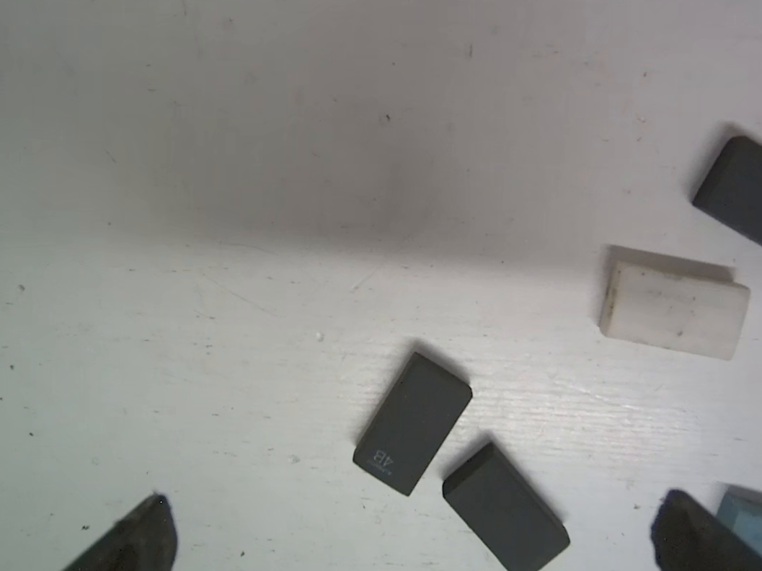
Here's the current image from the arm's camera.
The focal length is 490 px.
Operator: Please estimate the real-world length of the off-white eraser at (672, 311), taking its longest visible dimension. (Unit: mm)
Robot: I'd say 46 millimetres.
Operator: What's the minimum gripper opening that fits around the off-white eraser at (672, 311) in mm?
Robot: About 24 millimetres.
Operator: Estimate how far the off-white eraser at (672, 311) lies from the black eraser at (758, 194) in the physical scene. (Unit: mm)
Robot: roughly 45 millimetres
